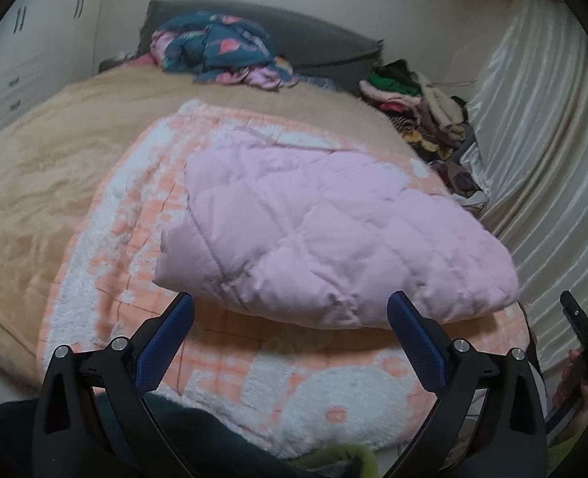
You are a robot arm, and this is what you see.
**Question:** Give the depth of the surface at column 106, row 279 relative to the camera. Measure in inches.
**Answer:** About 7.7 in from the camera.

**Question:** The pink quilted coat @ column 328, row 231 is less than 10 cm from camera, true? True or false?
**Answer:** False

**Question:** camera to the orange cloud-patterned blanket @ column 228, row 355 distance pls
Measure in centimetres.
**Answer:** 21.5 cm.

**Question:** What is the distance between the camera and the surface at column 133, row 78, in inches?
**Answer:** Close to 31.6 in.

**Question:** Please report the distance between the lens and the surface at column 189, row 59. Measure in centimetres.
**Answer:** Close to 97.5 cm.

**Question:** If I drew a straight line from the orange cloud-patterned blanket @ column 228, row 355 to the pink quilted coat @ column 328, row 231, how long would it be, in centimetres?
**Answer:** It comes to 16.1 cm.

